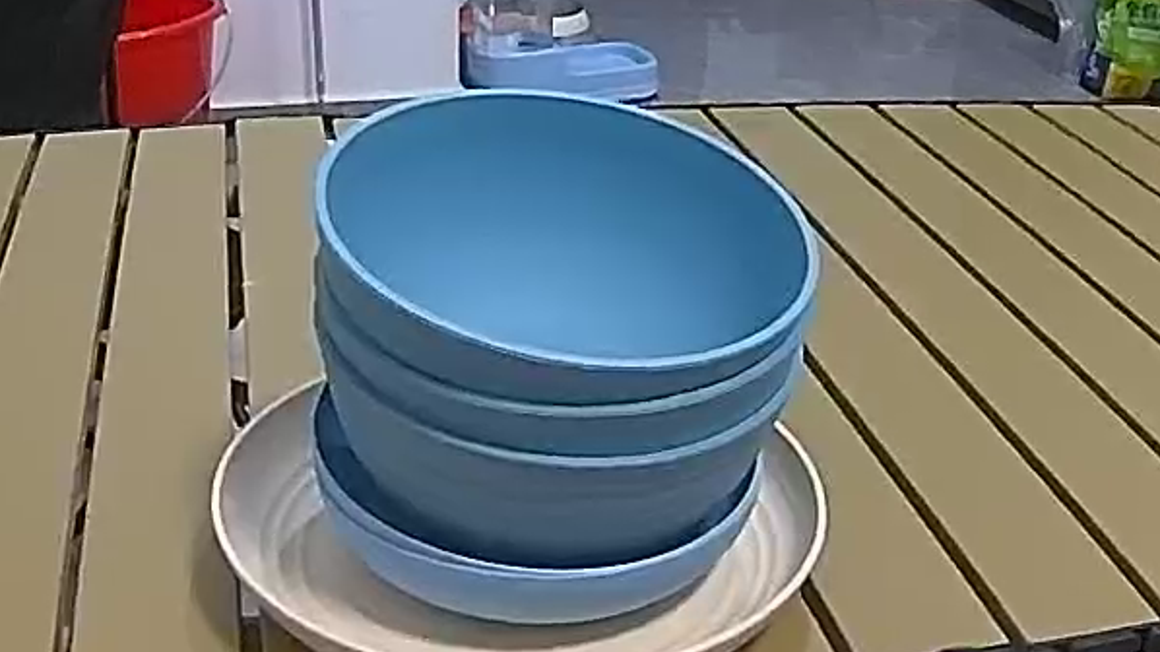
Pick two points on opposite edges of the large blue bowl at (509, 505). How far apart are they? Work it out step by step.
Real span ≈ 11.7 cm
Edges: (350, 439), (733, 499)
Span in the image = √((733 − 350)² + (499 − 439)²) = 388 px
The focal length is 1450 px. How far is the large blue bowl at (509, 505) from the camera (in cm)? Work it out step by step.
Distance from the camera = focal length × real span / span in the image = 1450 × 11.7 / 388 = 43.7 cm
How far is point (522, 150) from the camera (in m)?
0.478
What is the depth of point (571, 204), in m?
0.487
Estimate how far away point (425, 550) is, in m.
0.428
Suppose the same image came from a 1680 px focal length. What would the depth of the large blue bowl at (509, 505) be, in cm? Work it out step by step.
Distance from the camera = focal length × real span / span in the image = 1680 × 11.7 / 388 = 50.7 cm
